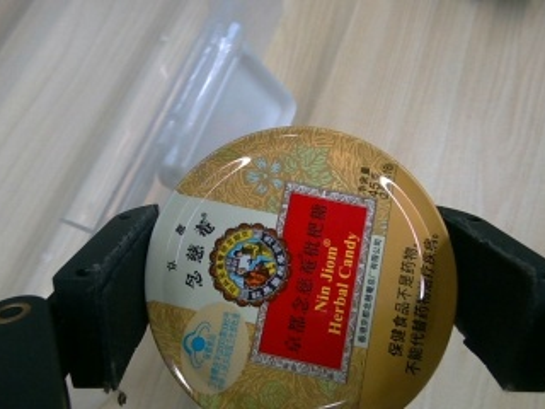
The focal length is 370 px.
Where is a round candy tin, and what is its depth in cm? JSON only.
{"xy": [302, 270], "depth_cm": 7.5}
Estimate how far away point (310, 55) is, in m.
0.256
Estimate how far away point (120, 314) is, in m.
0.071
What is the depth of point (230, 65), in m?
0.143
